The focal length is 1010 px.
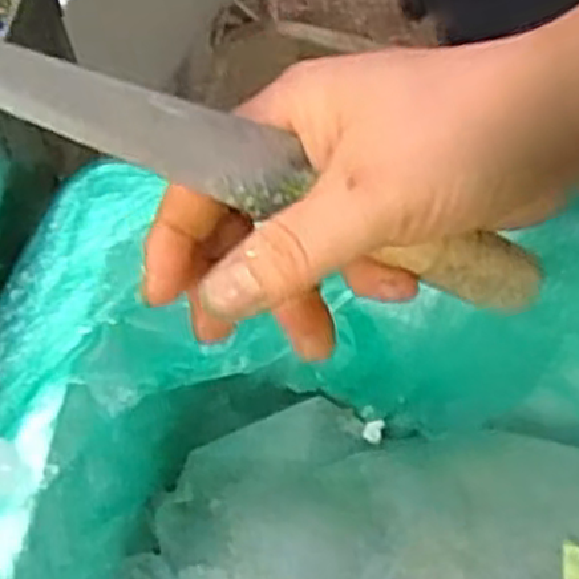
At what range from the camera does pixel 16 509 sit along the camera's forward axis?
14.12 inches

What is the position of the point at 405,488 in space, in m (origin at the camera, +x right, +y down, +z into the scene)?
(0.056, 0.095, 0.483)

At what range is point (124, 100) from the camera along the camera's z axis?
10.73 inches

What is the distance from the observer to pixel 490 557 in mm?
461

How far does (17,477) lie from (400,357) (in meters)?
0.182

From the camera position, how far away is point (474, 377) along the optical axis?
0.462 meters

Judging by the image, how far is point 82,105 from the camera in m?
0.270

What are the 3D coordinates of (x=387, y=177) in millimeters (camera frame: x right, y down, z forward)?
(27, -31, 275)

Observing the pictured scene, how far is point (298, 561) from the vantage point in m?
0.473

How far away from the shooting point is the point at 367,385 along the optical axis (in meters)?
0.485

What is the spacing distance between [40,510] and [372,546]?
177mm

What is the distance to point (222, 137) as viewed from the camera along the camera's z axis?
28.7 centimetres

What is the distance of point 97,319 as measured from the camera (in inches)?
14.65

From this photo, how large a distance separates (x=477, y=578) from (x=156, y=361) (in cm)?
18.8

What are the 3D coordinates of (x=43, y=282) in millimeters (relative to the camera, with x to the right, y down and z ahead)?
(-93, -3, 382)

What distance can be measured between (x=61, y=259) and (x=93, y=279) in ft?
0.056
